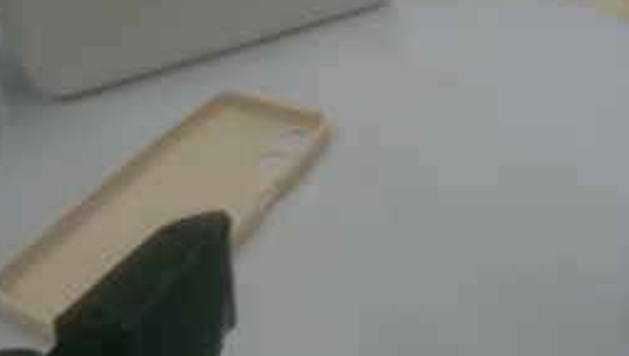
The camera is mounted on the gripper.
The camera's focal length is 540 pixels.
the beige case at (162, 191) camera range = 28.7 centimetres
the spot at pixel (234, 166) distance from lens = 29.6 centimetres
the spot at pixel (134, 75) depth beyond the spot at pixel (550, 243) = 14.0 centimetres
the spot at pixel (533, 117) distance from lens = 30.4 centimetres
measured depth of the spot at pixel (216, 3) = 36.6 centimetres
